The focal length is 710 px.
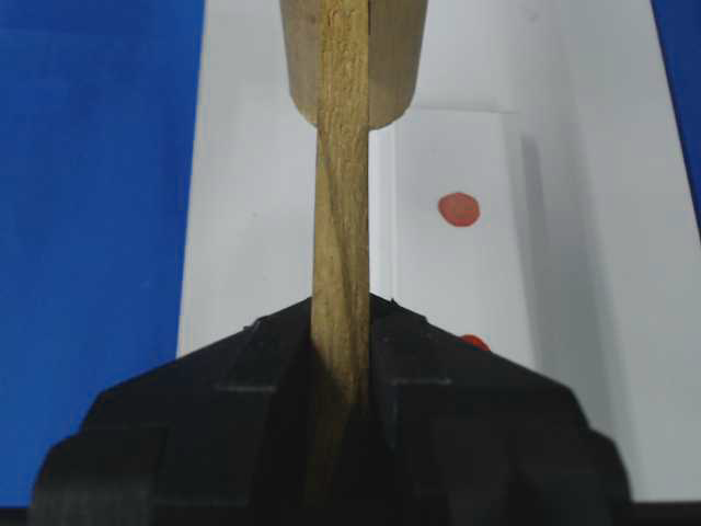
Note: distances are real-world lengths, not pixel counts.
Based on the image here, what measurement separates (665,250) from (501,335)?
9.2cm

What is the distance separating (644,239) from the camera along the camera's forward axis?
12.59 inches

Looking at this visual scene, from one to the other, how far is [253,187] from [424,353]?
24.0 cm

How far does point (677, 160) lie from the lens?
0.335m

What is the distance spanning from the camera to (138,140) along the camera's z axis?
33.3cm

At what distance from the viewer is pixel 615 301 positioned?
0.309m

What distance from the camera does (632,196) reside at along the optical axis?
328 millimetres

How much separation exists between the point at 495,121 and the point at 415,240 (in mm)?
74

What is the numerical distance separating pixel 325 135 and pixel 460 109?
0.775 feet

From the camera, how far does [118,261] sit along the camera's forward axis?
31.2 cm

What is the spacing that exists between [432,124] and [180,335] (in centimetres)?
14.7

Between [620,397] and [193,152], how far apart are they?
0.217 m

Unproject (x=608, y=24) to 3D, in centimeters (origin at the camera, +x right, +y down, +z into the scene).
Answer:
(13.4, -12.7, 36.4)

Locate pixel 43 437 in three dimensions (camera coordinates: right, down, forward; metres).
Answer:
(-0.121, 0.066, 0.284)

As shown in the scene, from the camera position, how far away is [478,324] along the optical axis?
29.0 cm

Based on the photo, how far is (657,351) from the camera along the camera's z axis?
0.988 feet

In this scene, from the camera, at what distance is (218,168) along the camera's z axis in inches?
12.96

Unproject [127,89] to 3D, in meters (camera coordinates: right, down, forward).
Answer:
(-0.106, -0.089, 0.344)
